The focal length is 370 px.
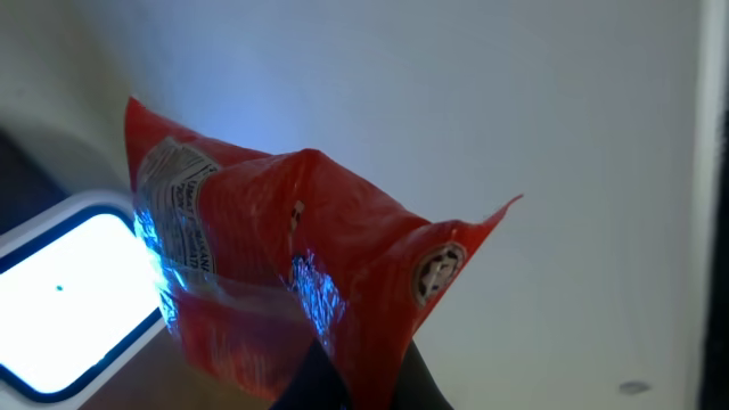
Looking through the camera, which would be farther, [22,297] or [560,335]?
[560,335]

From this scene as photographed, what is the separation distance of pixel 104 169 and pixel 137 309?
10.3 centimetres

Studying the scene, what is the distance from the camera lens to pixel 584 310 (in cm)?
24.3

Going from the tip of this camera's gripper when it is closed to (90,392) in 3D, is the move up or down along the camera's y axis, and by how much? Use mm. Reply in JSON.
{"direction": "down", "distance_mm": 63}

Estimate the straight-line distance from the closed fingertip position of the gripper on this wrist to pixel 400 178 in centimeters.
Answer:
12.8

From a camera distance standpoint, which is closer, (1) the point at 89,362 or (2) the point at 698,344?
(1) the point at 89,362

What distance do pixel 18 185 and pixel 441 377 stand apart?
1.132 feet

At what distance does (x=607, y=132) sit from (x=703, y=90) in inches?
1.45

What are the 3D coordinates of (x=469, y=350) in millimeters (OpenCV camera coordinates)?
(85, 115, 290)

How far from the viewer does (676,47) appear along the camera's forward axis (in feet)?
0.49

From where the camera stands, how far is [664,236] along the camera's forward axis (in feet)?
0.66

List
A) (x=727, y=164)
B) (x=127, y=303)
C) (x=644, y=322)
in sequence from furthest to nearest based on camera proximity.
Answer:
(x=644, y=322)
(x=127, y=303)
(x=727, y=164)

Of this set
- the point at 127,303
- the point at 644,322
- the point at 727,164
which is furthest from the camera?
the point at 644,322

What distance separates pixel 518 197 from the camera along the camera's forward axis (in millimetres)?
204

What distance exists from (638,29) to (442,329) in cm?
21.9

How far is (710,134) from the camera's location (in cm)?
16.7

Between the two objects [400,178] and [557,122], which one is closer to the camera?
[557,122]

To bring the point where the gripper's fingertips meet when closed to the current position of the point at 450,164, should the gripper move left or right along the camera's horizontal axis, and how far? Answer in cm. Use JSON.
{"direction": "right", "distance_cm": 4.8}

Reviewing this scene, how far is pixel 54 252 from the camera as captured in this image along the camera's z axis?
183 millimetres

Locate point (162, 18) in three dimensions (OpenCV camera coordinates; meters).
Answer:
(-0.099, -0.092, 0.182)

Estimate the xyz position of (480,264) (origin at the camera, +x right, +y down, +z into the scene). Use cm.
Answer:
(7.6, 3.9, 23.6)

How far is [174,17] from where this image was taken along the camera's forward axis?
18.1 cm

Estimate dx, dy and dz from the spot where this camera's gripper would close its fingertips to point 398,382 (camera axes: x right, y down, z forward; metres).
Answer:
(0.007, -0.004, -0.031)

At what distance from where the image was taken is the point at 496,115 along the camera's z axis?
7.09 inches

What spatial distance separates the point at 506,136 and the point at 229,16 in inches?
5.79

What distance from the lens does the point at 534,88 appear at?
169 millimetres

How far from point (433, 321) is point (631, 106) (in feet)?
0.61
